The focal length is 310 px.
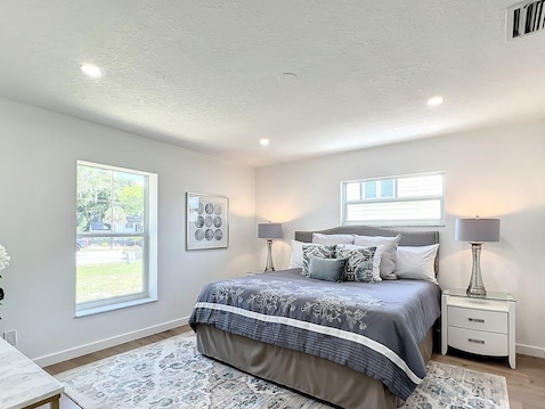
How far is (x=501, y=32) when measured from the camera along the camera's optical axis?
1.81m

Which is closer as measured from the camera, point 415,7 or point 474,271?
point 415,7

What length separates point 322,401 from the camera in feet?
7.05

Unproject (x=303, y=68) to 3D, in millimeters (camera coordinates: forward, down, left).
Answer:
(2217, -929, -219)

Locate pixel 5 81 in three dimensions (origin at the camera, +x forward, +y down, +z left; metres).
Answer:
(2.44, -0.92, 2.02)

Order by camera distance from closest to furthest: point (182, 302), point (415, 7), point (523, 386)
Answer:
1. point (415, 7)
2. point (523, 386)
3. point (182, 302)

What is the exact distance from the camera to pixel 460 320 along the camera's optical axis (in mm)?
2886

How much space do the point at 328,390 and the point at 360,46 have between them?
7.57 ft

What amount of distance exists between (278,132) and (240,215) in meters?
1.89

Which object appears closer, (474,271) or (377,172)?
(474,271)

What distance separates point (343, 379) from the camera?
202cm

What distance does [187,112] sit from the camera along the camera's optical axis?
9.80ft

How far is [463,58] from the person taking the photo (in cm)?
207

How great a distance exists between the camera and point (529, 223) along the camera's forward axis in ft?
10.2

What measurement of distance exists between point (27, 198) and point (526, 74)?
13.6ft

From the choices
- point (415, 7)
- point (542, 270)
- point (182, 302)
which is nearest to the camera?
point (415, 7)

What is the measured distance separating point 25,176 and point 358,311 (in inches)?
121

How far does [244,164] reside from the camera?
5176mm

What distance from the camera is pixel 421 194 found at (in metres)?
3.80

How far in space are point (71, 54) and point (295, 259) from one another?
122 inches

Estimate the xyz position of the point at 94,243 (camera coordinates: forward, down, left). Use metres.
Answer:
(3.38, 0.44, 1.97)

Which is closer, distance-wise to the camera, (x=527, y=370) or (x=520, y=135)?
(x=527, y=370)

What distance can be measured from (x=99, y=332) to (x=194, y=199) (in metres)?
1.96
